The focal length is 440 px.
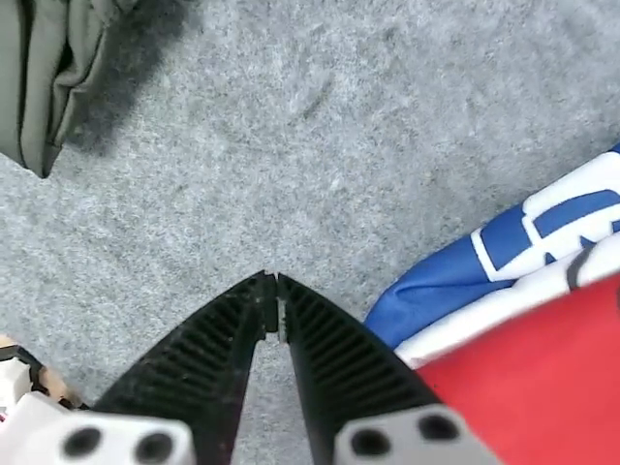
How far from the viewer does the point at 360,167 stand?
18.5 centimetres

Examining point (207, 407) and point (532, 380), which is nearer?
point (207, 407)

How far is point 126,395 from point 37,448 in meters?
0.017

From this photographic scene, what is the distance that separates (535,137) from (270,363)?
0.170 m

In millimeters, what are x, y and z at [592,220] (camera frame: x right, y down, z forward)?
(105, -2, 161)

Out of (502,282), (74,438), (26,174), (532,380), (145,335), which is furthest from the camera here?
(145,335)

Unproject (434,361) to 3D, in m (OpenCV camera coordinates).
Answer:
(0.048, 0.050, 0.162)

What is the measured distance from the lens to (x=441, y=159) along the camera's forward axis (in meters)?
0.182

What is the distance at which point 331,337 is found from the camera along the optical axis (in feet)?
0.342

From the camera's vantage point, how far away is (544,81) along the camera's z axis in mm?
166

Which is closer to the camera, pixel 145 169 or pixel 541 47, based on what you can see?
pixel 541 47

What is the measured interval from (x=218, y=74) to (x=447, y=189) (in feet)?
0.345

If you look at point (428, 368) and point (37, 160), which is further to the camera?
point (37, 160)

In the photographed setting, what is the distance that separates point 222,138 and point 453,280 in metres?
0.113

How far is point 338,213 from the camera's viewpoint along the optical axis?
0.196m

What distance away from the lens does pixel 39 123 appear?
0.175 meters

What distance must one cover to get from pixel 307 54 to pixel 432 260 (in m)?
0.099

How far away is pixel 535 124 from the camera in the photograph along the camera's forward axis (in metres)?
0.174

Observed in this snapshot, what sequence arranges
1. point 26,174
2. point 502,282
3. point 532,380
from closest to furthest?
point 532,380, point 502,282, point 26,174

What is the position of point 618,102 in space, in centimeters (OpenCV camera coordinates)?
(12.0, -4.7, 16.8)

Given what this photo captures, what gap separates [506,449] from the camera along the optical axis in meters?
0.143

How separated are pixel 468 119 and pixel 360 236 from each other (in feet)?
0.219

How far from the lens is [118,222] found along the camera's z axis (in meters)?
0.206
